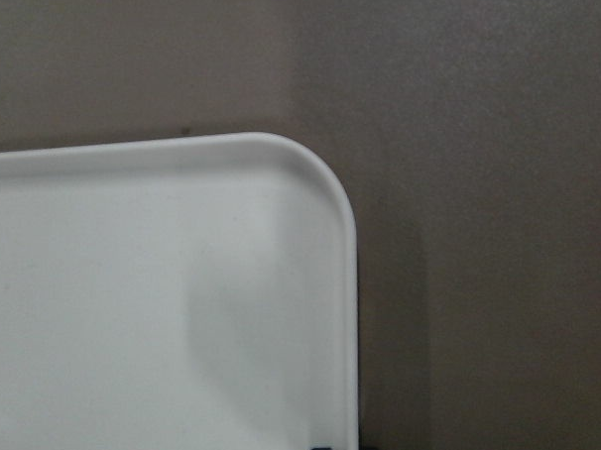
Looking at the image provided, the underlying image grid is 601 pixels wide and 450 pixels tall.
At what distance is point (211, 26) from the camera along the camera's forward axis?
0.168m

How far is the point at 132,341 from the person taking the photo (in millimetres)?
179

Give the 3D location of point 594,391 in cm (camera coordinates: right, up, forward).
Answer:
(8.5, -4.8, 13.2)

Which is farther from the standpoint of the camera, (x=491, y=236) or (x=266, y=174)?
(x=266, y=174)

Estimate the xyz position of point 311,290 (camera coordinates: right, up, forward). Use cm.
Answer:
(0.4, -2.3, 16.0)

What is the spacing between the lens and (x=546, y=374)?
136mm

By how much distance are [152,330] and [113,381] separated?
0.027 meters

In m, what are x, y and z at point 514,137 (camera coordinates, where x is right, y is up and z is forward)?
(0.065, 0.027, 0.138)

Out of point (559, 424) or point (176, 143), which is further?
point (176, 143)

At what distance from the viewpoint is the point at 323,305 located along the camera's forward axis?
16.0 centimetres

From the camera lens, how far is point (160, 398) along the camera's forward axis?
17.5 cm

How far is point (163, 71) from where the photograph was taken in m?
0.175

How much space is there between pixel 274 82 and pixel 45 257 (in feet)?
0.393

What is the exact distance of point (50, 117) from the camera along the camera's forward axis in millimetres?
191

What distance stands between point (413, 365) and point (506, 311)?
0.033 meters

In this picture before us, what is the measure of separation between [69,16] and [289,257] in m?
0.135

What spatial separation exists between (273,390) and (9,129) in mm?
156

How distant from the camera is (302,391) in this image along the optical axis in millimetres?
160

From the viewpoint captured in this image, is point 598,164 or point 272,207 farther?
point 272,207

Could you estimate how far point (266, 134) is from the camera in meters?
0.159
